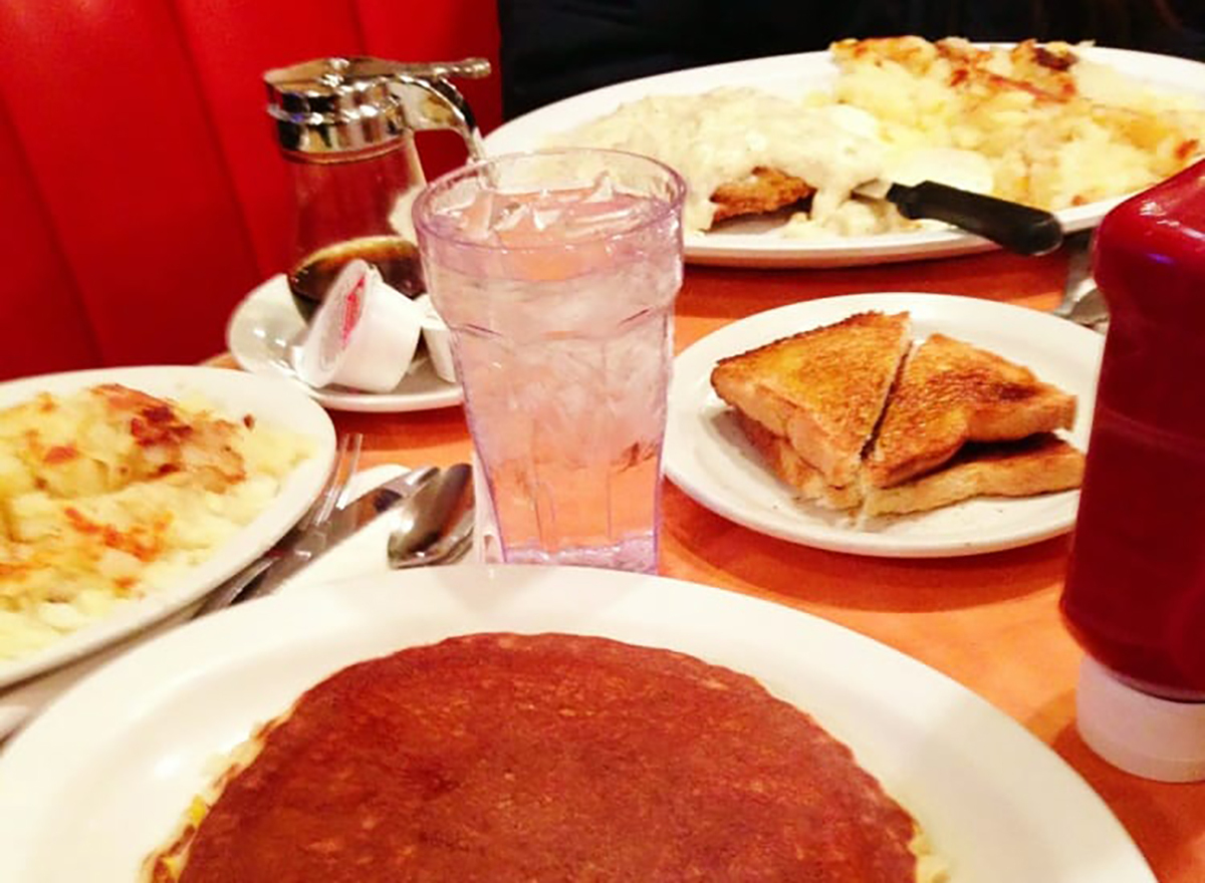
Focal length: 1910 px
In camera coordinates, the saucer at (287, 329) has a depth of 857 mm.
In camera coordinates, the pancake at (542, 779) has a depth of 555 mm.
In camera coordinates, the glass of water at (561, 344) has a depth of 627 mm.
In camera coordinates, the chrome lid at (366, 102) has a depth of 793 mm.
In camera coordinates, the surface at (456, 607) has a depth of 616 mm.
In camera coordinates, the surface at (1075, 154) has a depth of 943 mm.
